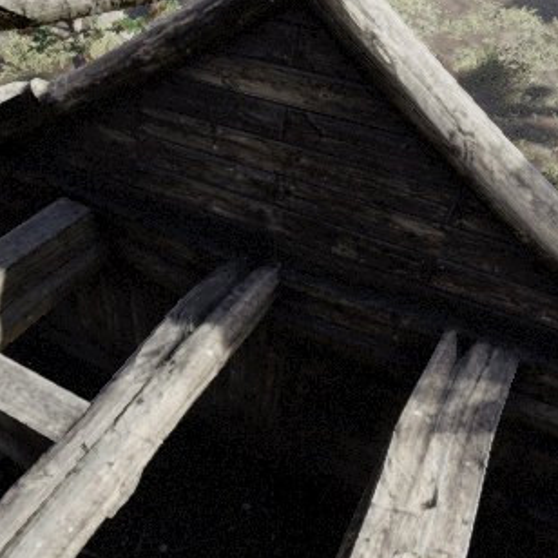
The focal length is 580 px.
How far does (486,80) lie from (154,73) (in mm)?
13634

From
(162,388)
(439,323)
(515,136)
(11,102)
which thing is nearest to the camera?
(162,388)

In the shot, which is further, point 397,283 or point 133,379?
point 397,283

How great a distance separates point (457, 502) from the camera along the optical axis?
379cm

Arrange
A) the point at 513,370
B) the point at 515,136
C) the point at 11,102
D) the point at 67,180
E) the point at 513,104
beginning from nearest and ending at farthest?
the point at 513,370 < the point at 11,102 < the point at 67,180 < the point at 515,136 < the point at 513,104

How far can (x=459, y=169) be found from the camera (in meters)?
4.44

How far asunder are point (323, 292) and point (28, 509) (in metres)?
3.10

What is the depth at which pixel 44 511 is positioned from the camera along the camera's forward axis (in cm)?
341

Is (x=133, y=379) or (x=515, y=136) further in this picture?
(x=515, y=136)

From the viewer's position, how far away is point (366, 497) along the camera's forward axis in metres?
4.23

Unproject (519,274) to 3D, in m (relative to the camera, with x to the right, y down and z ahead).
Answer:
(1.84, -0.01, 4.79)

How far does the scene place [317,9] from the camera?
14.1ft

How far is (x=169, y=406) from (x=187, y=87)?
2775 mm

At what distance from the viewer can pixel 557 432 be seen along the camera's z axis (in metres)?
5.20

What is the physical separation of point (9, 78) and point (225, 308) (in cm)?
1211

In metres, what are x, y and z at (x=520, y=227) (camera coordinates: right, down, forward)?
(1.70, -0.35, 4.42)

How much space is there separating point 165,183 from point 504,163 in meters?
3.05

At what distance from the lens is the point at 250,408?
7.42 metres

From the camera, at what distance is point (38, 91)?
5.53m

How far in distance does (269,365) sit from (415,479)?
301cm

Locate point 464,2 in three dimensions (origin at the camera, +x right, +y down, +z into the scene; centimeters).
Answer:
(585, -888, 2029)

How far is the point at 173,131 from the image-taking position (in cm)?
541

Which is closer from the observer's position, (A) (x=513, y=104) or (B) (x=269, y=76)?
(B) (x=269, y=76)
